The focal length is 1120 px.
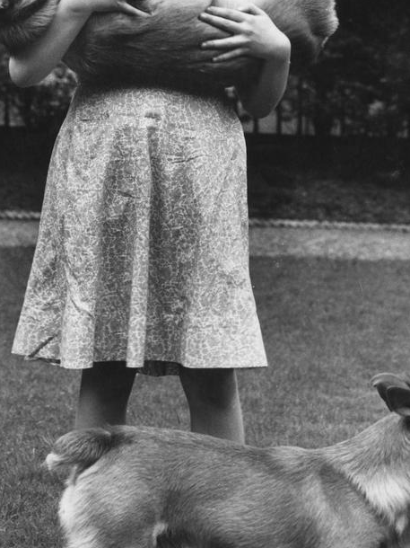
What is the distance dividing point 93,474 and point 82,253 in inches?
24.6

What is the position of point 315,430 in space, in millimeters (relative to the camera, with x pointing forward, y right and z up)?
(5176, 506, -716)

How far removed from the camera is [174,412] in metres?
5.47

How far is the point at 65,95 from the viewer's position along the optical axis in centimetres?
1294

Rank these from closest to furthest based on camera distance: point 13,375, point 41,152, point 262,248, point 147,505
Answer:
point 147,505, point 13,375, point 262,248, point 41,152

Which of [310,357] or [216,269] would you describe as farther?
[310,357]

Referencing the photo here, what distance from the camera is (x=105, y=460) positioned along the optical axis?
9.89 feet

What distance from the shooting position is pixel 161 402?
18.6 feet

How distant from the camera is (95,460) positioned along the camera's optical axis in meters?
3.03

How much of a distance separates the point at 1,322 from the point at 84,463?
14.9 ft

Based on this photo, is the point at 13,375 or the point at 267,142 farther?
the point at 267,142

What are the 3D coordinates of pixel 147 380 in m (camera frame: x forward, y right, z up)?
(6.16, -0.31, -0.58)

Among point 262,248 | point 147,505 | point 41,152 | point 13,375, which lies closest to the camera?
point 147,505

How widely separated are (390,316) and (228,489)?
494cm

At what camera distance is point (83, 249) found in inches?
126

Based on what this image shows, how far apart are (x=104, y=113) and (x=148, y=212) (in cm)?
31

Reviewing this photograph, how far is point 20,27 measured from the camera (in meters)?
3.08

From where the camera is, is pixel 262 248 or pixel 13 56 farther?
pixel 262 248

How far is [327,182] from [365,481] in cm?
1074

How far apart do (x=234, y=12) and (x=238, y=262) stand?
717 millimetres

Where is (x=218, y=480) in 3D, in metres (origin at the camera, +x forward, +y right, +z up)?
(3.03, 0.04, -0.55)

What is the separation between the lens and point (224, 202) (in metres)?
3.23

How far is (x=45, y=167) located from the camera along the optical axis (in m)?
13.9
